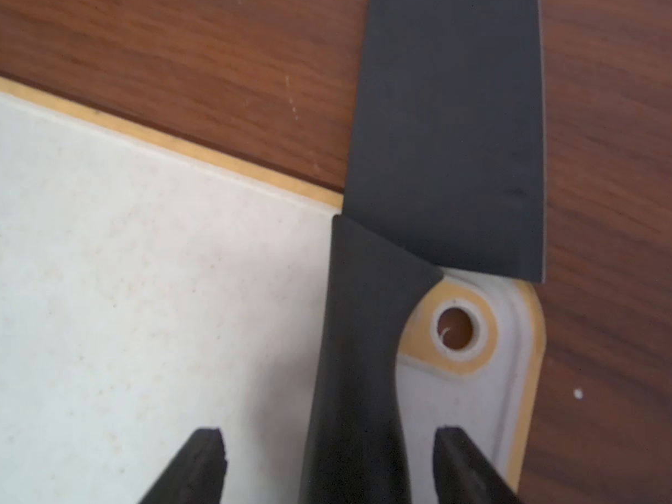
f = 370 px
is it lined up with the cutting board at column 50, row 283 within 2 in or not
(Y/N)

N

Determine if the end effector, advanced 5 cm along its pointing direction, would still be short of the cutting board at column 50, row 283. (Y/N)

N

